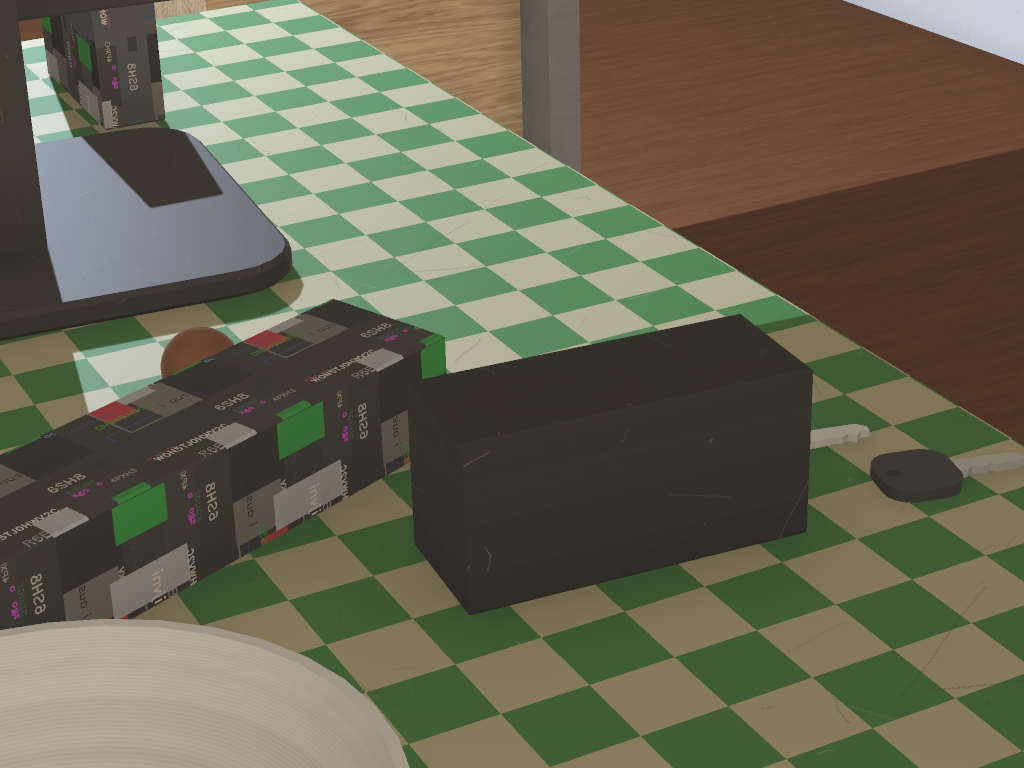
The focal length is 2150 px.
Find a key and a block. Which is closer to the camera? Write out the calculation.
Key: pixel (932, 473), depth ≈ 63.0 cm
Block: pixel (608, 460), depth ≈ 57.0 cm
Depths: 57.0 < 63.0
Closer to the camera: block
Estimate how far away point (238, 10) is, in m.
1.088
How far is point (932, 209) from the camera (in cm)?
304.2
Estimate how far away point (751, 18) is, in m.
3.890
